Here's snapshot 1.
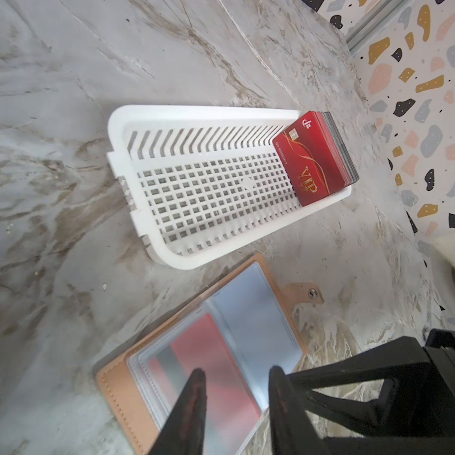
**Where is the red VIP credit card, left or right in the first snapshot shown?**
Right.

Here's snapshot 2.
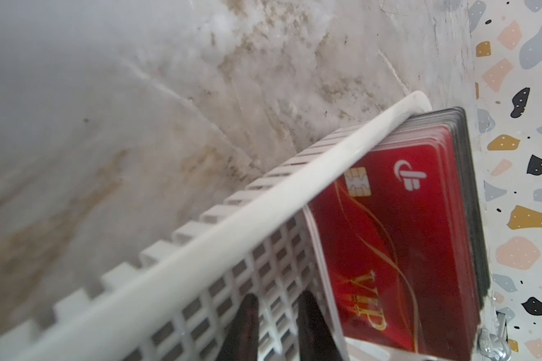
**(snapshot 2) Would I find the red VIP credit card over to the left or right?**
Right.

